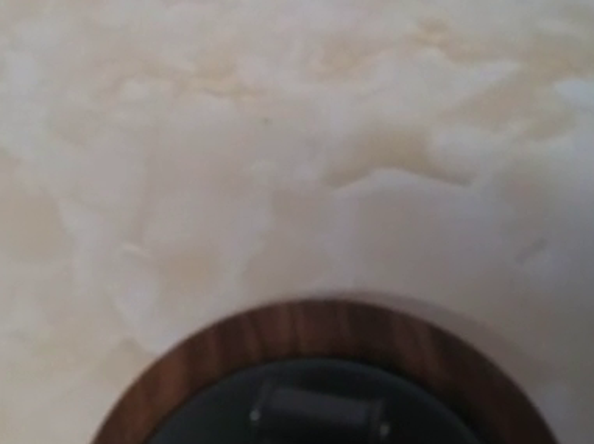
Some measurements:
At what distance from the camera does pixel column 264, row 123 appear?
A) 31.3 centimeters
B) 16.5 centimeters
B

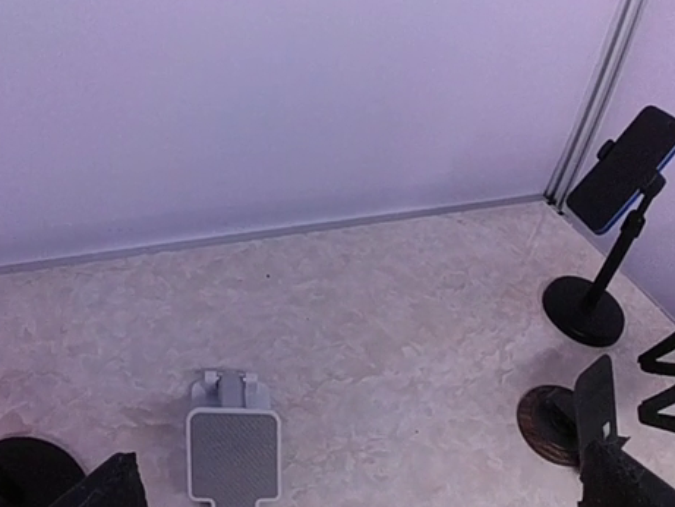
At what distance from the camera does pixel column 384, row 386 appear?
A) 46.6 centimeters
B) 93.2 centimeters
A

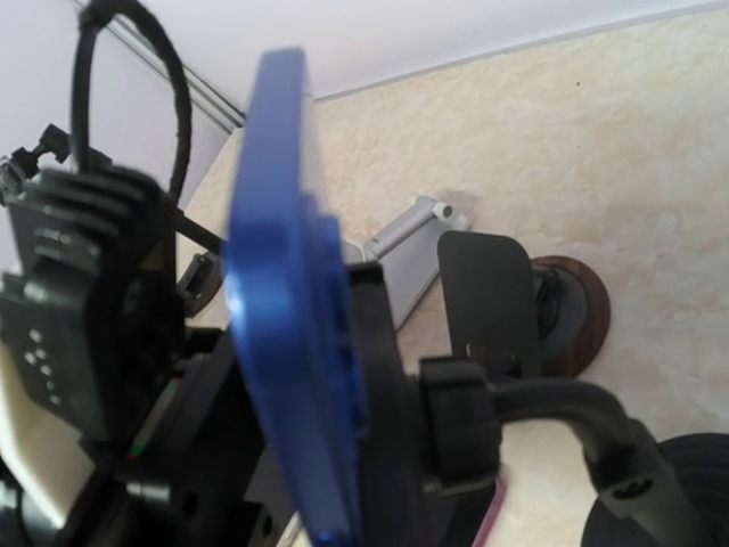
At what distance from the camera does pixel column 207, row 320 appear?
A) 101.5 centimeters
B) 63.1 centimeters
B

